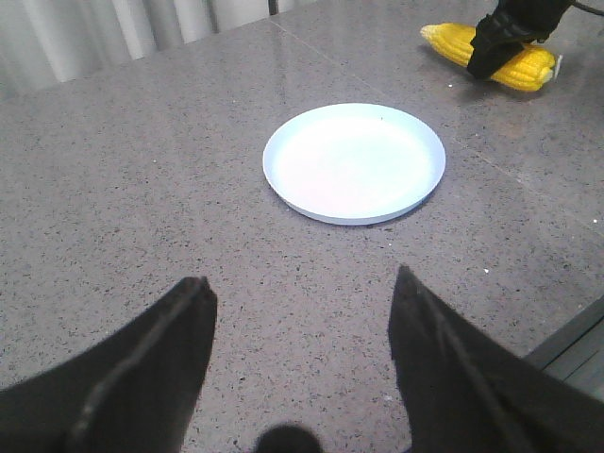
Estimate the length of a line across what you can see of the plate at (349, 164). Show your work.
Real span ≈ 17.9 cm
Edges: (263, 164), (444, 164)
Span in the image = 444 - 263 = 181 px
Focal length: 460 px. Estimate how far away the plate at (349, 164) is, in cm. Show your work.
Distance = focal length * real span / span in the image = 460 * 17.9 / 181 = 45.5 cm
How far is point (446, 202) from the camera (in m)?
0.437
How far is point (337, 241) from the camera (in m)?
0.413
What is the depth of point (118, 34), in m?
0.685
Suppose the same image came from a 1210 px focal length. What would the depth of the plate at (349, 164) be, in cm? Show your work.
Distance = focal length * real span / span in the image = 1210 * 17.9 / 181 = 119.7 cm
